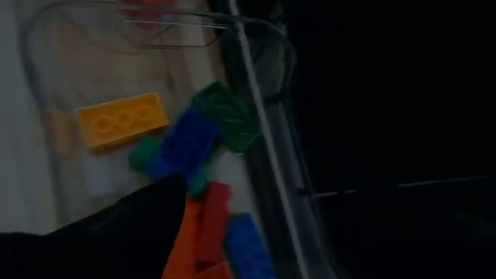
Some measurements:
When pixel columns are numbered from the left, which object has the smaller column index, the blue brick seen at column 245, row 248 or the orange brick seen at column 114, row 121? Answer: the orange brick
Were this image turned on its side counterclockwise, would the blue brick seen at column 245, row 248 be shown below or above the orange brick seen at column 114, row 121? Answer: above
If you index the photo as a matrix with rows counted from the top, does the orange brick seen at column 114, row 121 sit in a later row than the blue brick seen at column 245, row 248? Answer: no
